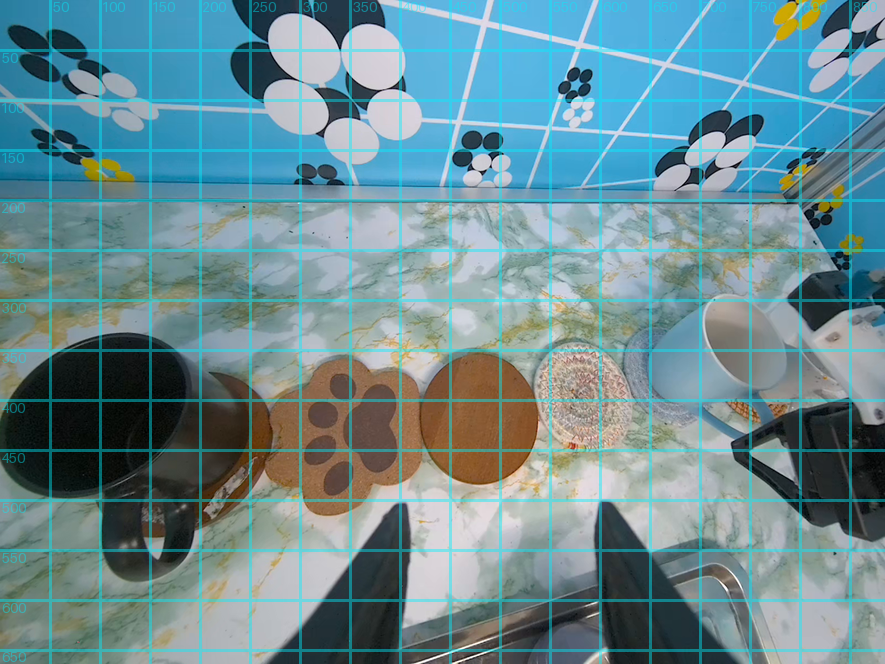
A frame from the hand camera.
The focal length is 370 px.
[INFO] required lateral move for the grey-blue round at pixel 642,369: right
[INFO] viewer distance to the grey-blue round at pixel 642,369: 407 mm
